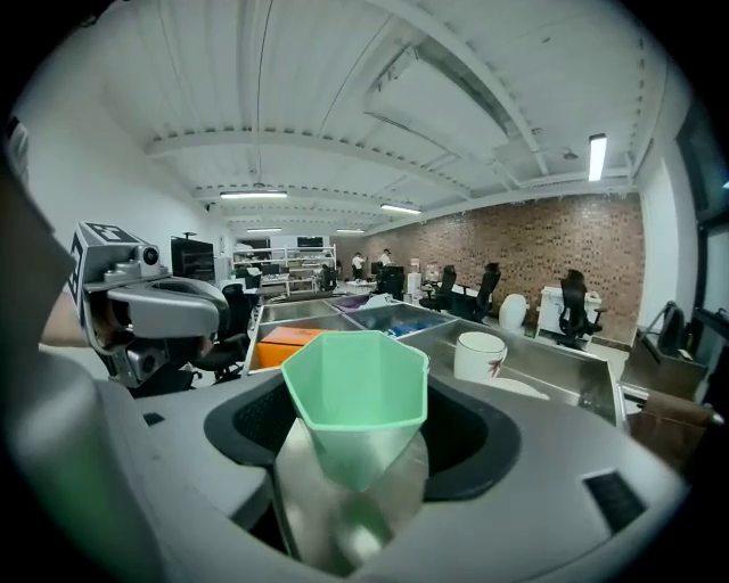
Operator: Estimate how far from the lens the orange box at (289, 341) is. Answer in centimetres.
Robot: 32 cm
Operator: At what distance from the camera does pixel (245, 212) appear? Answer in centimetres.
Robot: 423 cm
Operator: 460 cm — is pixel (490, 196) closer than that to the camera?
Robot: Yes
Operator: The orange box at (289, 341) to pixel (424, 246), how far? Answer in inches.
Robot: 200 in
